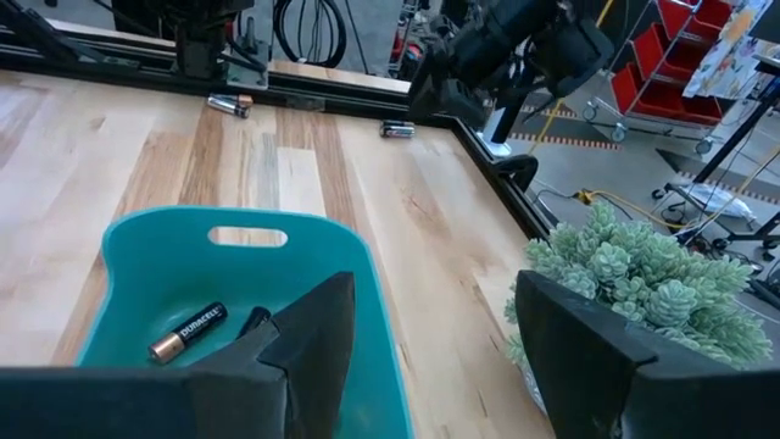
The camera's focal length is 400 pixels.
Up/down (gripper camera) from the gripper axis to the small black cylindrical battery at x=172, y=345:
down
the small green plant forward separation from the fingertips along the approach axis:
3.9 in
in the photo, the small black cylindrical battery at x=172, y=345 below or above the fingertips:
below
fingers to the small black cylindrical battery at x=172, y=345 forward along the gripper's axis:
3.8 in
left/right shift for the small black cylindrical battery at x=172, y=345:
5.7 in to the left
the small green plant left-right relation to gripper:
right
